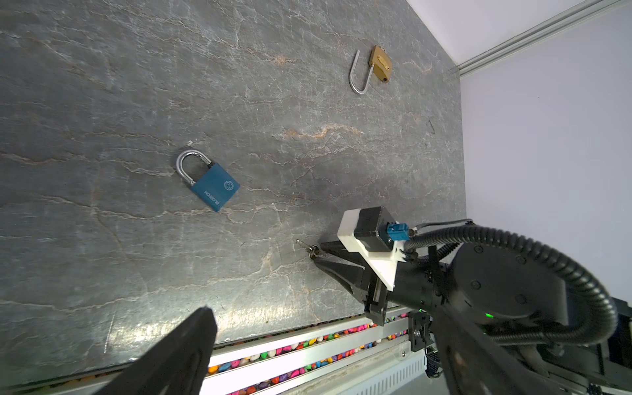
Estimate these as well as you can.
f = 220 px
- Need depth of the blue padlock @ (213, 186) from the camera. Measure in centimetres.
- Estimated at 23.4 cm.
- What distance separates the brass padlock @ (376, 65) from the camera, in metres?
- It's roughly 0.447 m from the lens.
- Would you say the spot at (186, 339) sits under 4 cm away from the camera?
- no
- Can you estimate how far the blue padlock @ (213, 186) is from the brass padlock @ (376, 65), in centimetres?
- The distance is about 38.9 cm.
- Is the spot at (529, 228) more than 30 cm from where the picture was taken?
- yes
